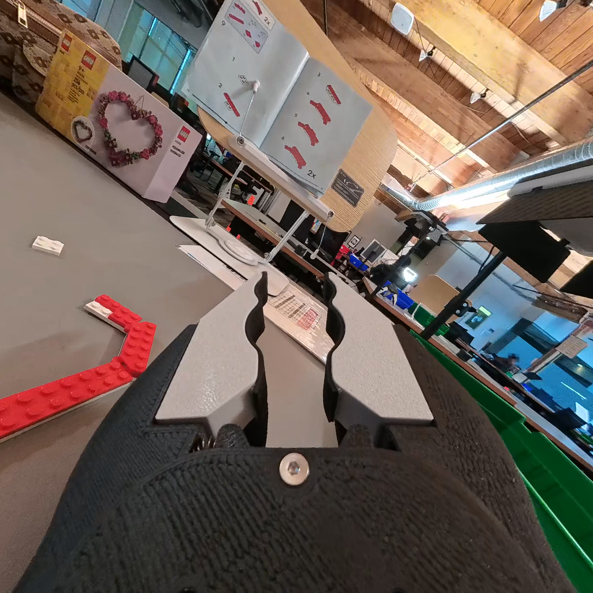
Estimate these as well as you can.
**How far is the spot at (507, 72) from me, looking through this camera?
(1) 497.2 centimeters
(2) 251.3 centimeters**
(2) 251.3 centimeters

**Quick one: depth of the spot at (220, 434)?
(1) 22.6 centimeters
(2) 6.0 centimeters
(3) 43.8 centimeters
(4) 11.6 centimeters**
(2) 6.0 centimeters

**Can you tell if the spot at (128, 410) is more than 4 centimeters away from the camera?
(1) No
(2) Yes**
(2) Yes

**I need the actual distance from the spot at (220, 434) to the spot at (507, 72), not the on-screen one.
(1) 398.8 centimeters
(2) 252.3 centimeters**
(1) 398.8 centimeters

